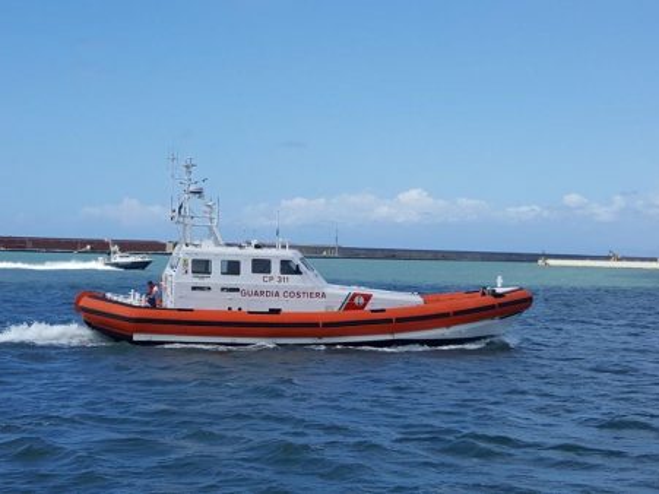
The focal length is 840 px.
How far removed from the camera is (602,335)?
30420 mm

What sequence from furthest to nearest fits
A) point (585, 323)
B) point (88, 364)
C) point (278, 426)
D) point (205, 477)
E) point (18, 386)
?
point (585, 323) → point (88, 364) → point (18, 386) → point (278, 426) → point (205, 477)

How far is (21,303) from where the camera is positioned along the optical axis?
39504 millimetres

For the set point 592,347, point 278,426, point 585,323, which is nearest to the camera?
point 278,426

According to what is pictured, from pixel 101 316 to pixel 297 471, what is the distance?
42.2 feet

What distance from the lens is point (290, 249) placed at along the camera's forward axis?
2326 centimetres

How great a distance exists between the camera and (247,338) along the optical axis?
22.5 metres

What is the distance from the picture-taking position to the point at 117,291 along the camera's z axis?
1987 inches

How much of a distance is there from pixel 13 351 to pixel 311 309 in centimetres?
812

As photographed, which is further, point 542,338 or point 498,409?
point 542,338

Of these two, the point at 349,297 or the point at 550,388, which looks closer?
the point at 550,388

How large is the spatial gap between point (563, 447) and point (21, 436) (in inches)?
332

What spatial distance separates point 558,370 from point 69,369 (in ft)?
39.7

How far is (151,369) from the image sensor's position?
19620 millimetres

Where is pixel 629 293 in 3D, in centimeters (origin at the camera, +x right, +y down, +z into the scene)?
(2169, 334, 6183)

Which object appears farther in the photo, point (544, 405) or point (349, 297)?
point (349, 297)

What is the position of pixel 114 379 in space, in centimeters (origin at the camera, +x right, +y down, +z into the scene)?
(-475, 293, 1826)

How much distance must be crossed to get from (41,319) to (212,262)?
12.2m

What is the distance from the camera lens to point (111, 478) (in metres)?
10.9

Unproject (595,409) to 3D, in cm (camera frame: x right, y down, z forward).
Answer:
(509, 313, 1632)

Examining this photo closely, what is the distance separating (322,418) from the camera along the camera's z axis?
48.9 ft

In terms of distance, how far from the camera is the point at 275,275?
23.1 metres

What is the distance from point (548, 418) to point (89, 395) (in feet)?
28.9
